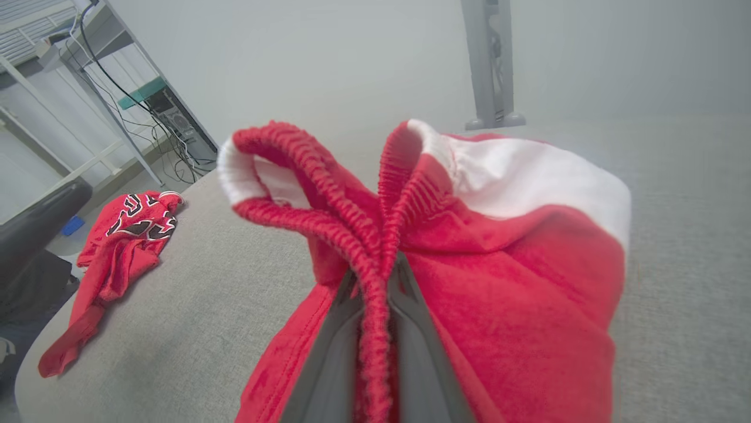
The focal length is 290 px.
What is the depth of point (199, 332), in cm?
24.5
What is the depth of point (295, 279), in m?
0.243
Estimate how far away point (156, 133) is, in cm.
218.1
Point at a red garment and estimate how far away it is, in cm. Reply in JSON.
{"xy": [134, 227], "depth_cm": 37.9}
